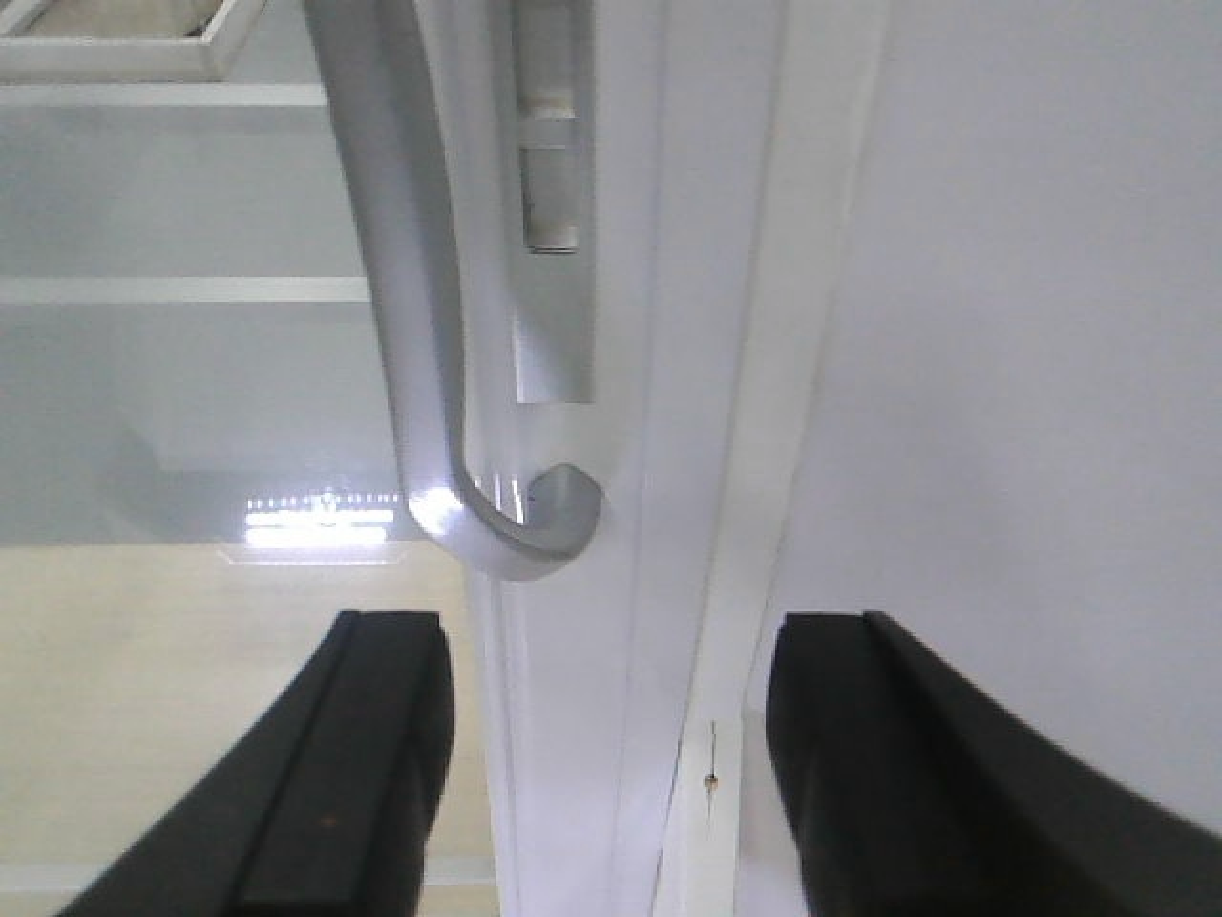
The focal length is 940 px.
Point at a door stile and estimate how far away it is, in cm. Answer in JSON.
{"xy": [575, 767], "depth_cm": 49.6}
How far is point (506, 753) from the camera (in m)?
0.49
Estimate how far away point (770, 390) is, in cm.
33.3
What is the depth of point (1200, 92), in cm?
27.5
